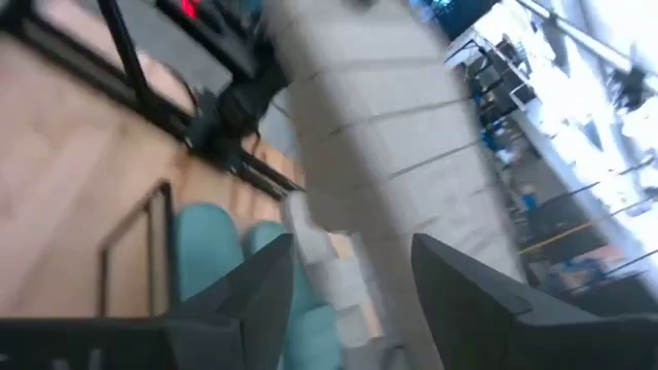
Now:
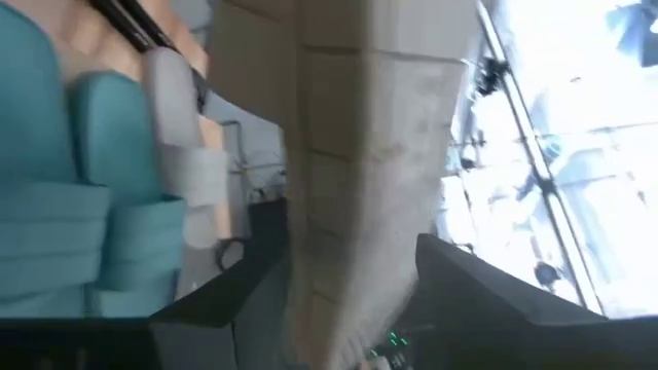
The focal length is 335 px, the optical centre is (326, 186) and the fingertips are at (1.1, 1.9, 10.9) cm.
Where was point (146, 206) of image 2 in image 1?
[302, 315]
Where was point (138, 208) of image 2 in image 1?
[298, 316]
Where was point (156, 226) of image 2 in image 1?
[314, 330]
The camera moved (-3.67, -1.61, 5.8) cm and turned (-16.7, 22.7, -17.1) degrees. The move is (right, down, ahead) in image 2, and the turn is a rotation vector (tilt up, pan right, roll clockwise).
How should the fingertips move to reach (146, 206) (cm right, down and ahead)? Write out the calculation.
In image 1: (302, 315)
Lens distortion: small
Without the rotation = (302, 315) rotated by (16.7, -22.7, 17.1) degrees = (138, 187)
Disparity in y = 187 - 206 = -19 px
Pixels from centre = 187 - 186 = 1 px
Depth = (focal length * move down - pixels from centre * move ahead) / disparity = (335 * (-1.61) - 1 * 5.8) / (-19) = (-539.35 - 5.8) / (-19) = -545.15 / (-19) = 28.7 cm
Right of the camera = (x - centre x) * depth / focal length = (146 - 326) * 28.7 / 335 = -15.4 cm
Down from the camera = (y - centre y) * depth / focal length = (206 - 186) * 28.7 / 335 = 1.7 cm
From the fingertips = (right, down, depth) - fingertips = (-15.4, 1.7, 28.7) - (1.1, 1.9, 10.9) = (-16.5, -0.2, 17.8) cm
Between the fingers? no
